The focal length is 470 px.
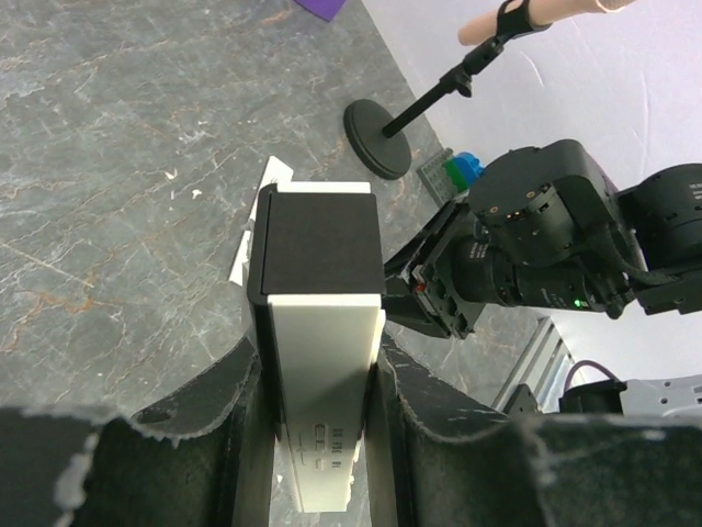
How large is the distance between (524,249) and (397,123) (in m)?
0.355

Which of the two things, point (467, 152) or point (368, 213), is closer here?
point (368, 213)

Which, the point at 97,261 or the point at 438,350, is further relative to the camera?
the point at 438,350

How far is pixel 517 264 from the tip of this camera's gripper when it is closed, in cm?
20.1

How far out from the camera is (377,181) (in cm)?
59.8

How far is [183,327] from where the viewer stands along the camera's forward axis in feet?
1.097

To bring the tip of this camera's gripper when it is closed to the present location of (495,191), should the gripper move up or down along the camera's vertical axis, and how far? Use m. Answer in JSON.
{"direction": "up", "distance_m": 0.063}

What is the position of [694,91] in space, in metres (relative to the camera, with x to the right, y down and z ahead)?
(0.444, -0.223, 0.628)

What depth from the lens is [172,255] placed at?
0.349 meters

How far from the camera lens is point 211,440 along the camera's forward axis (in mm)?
53

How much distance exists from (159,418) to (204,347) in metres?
0.285

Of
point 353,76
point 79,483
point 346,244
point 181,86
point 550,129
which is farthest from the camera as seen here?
point 550,129

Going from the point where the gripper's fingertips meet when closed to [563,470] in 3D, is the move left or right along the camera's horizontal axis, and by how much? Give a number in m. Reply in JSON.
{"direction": "right", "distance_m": 0.024}

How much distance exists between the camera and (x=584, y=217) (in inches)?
10.92

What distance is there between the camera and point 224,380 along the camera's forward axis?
0.090m

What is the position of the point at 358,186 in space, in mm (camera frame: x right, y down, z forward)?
(1, -15, 92)

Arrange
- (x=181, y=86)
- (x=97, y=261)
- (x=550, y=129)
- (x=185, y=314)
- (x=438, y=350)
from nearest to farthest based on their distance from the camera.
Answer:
(x=97, y=261), (x=185, y=314), (x=181, y=86), (x=438, y=350), (x=550, y=129)

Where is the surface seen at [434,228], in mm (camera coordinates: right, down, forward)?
(72, -30, 412)

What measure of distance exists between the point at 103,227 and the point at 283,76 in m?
0.307

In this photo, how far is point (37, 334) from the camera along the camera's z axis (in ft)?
0.873

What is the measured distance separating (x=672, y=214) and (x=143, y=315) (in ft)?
1.108

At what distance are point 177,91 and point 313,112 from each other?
17.9cm

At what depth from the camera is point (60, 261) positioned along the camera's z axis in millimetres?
290

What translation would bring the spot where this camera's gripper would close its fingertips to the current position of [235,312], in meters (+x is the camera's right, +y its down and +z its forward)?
(-0.082, 0.019, 0.222)

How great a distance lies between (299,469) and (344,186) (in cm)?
9.4

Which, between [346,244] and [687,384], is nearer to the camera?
[346,244]

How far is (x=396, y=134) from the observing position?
641 mm
